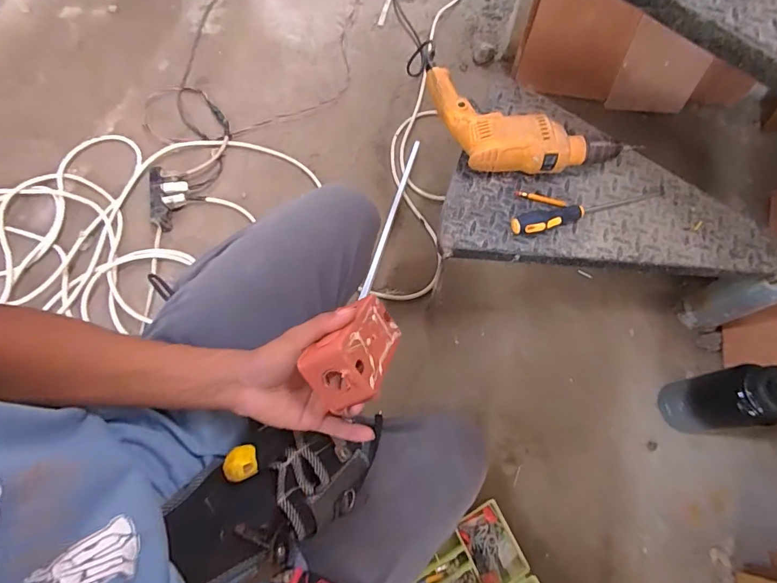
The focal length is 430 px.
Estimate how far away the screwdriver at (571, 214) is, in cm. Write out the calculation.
Edge pixels: (519, 199), (662, 196)
Actual size across the line of sight ≈ 20.8 cm
Apparent size = √((662 - 519)² + (199 - 196)²) = 143 px
Depth = focal length × actual size / apparent size = 430 × 20.8 / 143 = 62.5 cm
